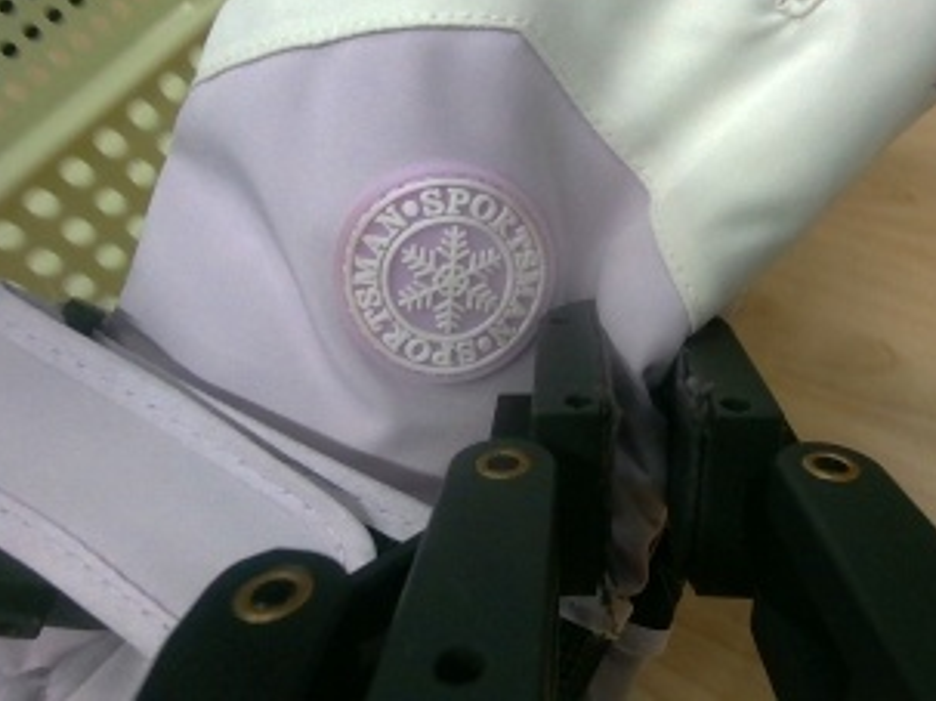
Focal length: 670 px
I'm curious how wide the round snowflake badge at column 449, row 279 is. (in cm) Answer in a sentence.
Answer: To fit around the round snowflake badge at column 449, row 279, the fingers should spread 2.8 centimetres.
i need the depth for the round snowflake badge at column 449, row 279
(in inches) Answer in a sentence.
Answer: The round snowflake badge at column 449, row 279 appears at a camera distance of 3.7 inches.
